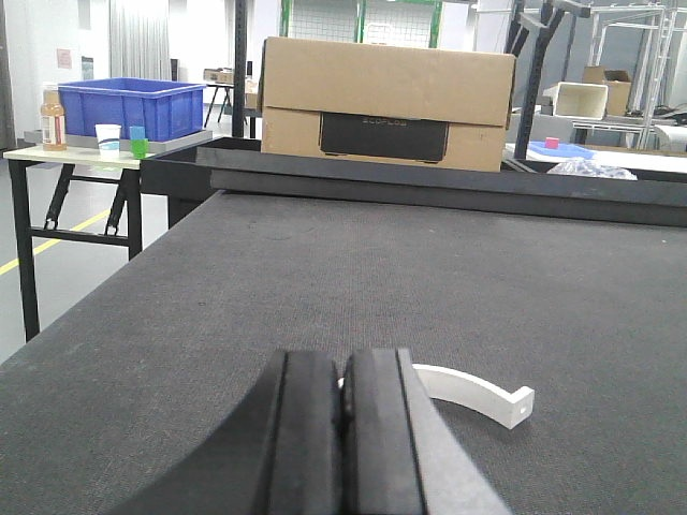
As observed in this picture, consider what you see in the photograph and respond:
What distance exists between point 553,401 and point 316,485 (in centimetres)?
39.4

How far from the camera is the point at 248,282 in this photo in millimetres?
607

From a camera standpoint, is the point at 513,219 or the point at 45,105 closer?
the point at 513,219

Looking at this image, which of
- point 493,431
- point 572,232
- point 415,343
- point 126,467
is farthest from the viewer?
point 572,232

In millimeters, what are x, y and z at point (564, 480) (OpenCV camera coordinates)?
(143, 152, 329)

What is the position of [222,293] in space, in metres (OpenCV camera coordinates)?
(-0.118, 0.064, 0.573)

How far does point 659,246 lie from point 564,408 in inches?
23.45

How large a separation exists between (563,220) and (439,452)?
1004 millimetres

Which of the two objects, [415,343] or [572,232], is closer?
[415,343]

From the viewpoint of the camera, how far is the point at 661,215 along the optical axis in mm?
996

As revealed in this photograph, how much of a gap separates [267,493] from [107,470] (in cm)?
29.9

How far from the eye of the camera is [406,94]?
98.8 cm

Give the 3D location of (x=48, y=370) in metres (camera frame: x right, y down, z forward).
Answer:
(-0.221, 0.107, 0.418)

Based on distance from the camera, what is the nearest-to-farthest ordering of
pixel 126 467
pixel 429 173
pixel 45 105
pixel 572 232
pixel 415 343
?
pixel 126 467
pixel 415 343
pixel 572 232
pixel 429 173
pixel 45 105

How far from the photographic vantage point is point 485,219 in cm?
96.0

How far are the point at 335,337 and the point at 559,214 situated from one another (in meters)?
0.688

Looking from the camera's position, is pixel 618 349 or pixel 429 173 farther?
pixel 429 173

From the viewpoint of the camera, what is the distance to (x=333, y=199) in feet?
3.369

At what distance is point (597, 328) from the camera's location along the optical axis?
0.552 meters

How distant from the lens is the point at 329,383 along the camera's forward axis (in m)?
0.095

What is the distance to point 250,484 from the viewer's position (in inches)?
2.79

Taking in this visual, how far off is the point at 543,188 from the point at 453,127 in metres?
0.202

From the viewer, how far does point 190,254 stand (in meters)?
0.687
